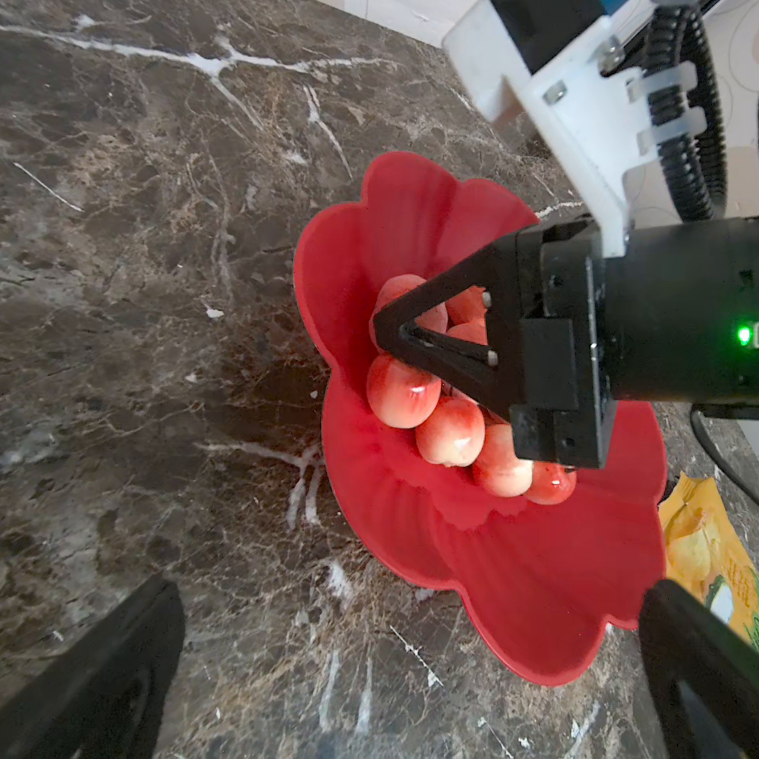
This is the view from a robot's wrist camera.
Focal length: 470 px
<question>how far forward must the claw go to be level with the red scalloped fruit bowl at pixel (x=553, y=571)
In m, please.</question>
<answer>Looks like 0.099 meters.</answer>
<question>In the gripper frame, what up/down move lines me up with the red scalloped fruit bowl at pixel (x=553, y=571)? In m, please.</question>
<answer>The gripper's vertical error to the red scalloped fruit bowl at pixel (x=553, y=571), expressed in its own frame, is 0.116 meters down.</answer>
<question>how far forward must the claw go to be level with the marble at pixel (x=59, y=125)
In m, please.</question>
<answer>Looks like 0.161 meters.</answer>
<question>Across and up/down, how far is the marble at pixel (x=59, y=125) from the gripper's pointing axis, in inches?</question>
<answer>The in-plane displacement from the gripper axis to the marble at pixel (x=59, y=125) amounts to 6.0 inches left and 2.9 inches up.</answer>
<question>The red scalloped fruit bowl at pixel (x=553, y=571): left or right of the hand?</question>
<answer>The red scalloped fruit bowl at pixel (x=553, y=571)? right.</answer>
